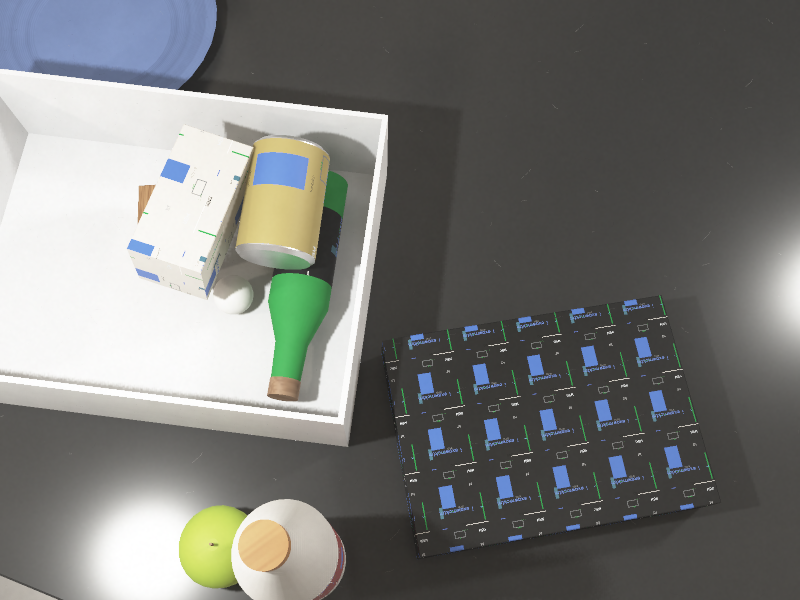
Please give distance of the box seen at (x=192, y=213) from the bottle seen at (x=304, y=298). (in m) My estimate is 0.133 m.
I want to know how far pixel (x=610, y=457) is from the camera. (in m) Its depth is about 0.771 m.
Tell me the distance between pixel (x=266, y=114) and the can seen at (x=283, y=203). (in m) Somewhere around 0.120 m.
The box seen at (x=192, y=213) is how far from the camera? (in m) It's about 0.745 m away.
